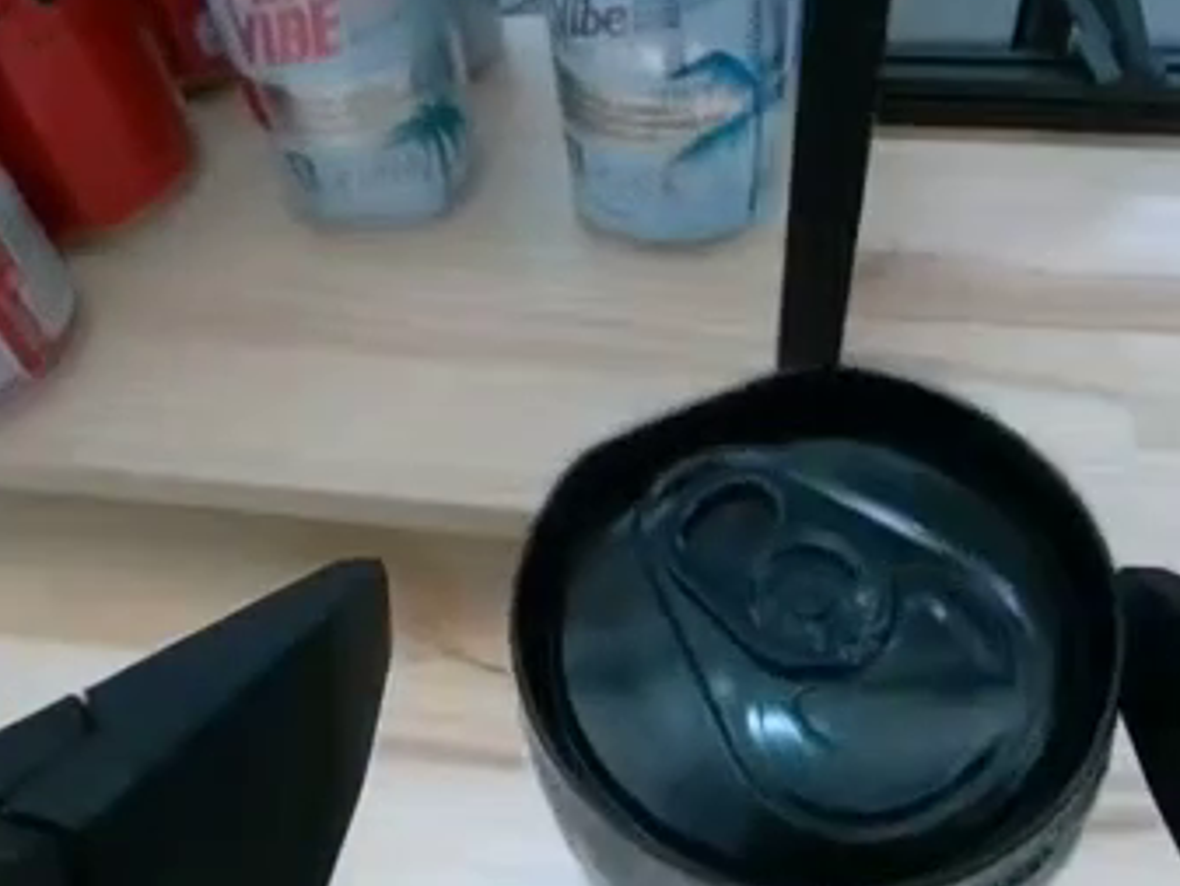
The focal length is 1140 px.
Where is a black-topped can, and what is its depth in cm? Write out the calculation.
Pixel: (817, 628)
Opposite edges: (523, 703), (1115, 703)
Span in the image = 1115 - 523 = 592 px
Real span ≈ 4.9 cm
Depth = focal length · real span / span in the image = 1140 · 4.9 / 592 = 9.4 cm
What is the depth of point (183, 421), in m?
0.275
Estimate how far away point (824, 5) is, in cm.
14.1
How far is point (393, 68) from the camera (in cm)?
27.6
